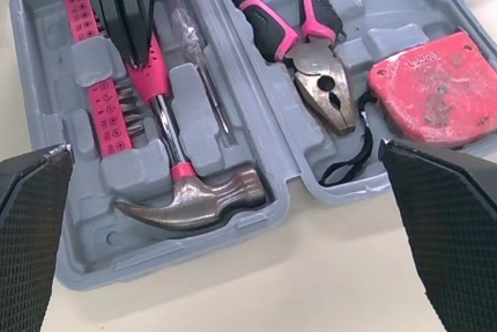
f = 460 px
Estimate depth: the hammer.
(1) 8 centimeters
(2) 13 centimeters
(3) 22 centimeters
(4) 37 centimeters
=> (3)
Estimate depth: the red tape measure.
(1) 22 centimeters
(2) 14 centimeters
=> (1)
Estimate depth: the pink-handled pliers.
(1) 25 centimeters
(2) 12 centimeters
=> (1)
